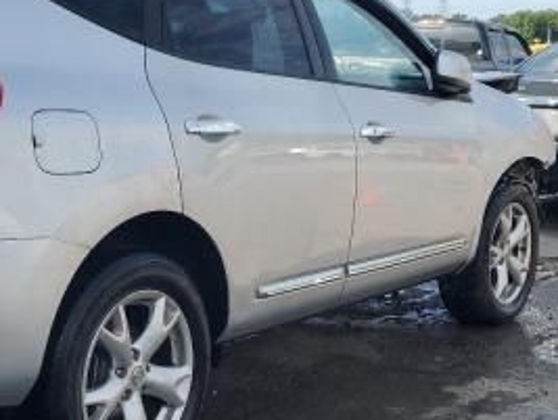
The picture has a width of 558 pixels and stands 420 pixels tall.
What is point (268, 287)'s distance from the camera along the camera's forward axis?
385 cm

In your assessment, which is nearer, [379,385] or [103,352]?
[103,352]

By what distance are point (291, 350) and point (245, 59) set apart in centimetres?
186

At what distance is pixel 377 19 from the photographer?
187 inches

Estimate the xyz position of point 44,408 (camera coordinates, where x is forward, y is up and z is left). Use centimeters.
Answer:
(302, -56, 66)

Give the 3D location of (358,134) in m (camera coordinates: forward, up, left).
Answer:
(4.27, 0.29, -0.30)

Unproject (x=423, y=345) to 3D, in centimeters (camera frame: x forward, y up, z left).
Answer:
(543, -66, -69)

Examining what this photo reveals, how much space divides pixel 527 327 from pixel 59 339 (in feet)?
11.3

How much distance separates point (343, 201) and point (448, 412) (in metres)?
0.96

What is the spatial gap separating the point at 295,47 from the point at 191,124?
2.86 ft

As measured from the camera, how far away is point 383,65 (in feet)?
15.3

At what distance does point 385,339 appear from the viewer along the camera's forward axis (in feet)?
18.1

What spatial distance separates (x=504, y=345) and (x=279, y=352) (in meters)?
1.12

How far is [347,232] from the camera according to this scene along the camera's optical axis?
13.9 ft

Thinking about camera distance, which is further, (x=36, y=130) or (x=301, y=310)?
(x=301, y=310)

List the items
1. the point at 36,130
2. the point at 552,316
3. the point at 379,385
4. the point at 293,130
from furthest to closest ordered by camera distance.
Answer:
the point at 552,316 > the point at 379,385 > the point at 293,130 > the point at 36,130

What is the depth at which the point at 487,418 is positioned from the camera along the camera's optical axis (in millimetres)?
4365

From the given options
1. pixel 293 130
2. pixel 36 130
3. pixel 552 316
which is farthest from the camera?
pixel 552 316

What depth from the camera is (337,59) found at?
14.3 ft

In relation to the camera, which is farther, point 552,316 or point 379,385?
point 552,316

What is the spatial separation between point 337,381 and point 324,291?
0.75 m

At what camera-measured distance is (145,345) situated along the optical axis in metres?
3.36

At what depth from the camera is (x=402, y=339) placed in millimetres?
5541
